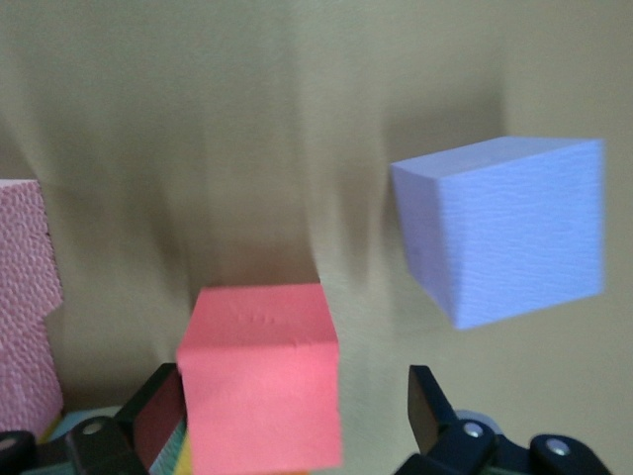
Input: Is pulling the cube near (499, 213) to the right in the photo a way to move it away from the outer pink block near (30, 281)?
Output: yes
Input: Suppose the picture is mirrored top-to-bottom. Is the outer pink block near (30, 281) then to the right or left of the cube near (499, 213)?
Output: left
